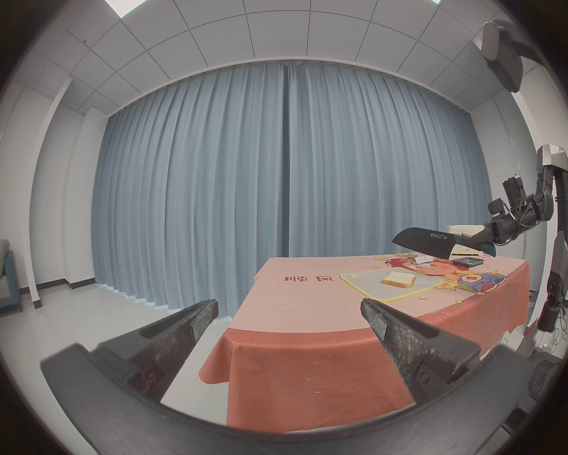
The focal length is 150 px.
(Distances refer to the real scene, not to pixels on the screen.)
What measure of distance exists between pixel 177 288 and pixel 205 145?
1455 mm

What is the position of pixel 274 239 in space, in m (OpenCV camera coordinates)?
(-0.072, 0.103, 1.223)

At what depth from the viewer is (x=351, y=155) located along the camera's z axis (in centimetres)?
123.8

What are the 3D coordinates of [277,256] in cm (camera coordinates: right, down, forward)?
(-5.1, 23.9, 122.2)

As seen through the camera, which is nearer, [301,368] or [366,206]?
[301,368]

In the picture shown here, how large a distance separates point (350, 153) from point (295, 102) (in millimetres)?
739

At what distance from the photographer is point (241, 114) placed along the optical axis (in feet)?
4.150

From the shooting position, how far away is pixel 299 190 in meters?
1.248

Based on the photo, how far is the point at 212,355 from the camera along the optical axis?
6.55 inches

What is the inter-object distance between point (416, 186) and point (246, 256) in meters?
1.761

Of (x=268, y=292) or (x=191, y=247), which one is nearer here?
(x=268, y=292)

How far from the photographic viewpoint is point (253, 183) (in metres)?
1.251

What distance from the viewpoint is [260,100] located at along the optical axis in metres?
1.252

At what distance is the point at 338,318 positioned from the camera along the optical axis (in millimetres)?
225

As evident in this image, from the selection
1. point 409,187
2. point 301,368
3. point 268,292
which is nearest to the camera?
point 301,368

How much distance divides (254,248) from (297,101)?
1456mm

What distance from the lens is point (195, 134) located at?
1309mm

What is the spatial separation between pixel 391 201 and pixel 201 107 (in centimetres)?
219.8

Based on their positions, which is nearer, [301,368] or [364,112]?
[301,368]

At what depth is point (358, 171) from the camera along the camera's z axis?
48.37 inches

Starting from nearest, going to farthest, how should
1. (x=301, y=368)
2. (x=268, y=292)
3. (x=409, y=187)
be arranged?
(x=301, y=368) < (x=268, y=292) < (x=409, y=187)

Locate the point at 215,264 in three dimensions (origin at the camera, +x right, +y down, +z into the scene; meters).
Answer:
(-0.612, 0.337, 1.296)

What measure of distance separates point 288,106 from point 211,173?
98.1 cm
